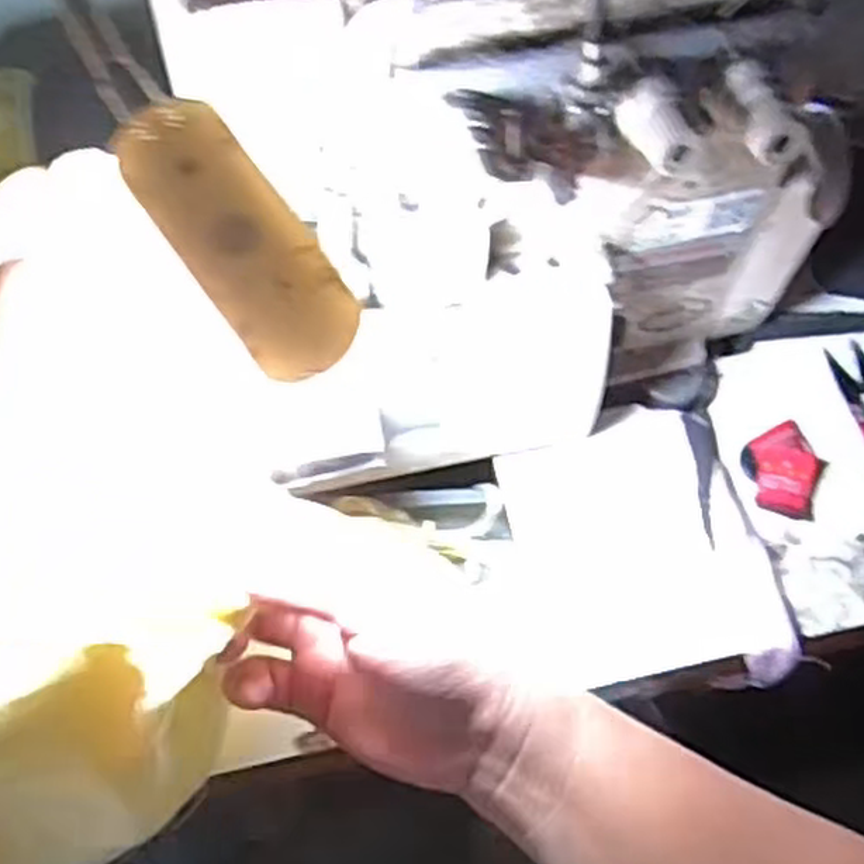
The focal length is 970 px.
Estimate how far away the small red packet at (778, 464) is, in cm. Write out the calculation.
Edges: (789, 420), (789, 518)
Physical span ≈ 4.7 cm
Span in the image = 518 − 420 = 98 px
Distance from the camera = focal length × physical span / span in the image = 970 × 4.7 / 98 = 46.5 cm
